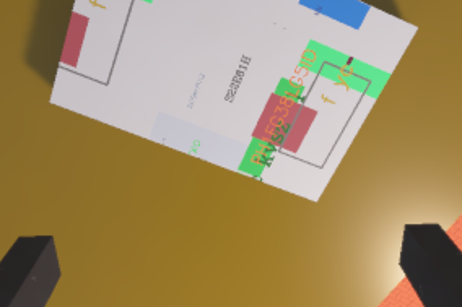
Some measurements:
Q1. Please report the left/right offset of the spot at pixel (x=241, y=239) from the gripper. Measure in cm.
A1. Right by 1.5 cm

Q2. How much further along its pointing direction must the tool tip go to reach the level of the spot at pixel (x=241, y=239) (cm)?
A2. Approximately 24.9 cm

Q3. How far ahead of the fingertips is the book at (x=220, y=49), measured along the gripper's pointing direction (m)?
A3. Approximately 0.220 m

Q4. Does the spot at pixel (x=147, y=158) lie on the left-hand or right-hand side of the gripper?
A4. Left

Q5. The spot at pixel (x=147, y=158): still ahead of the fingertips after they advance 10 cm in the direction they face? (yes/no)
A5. Yes

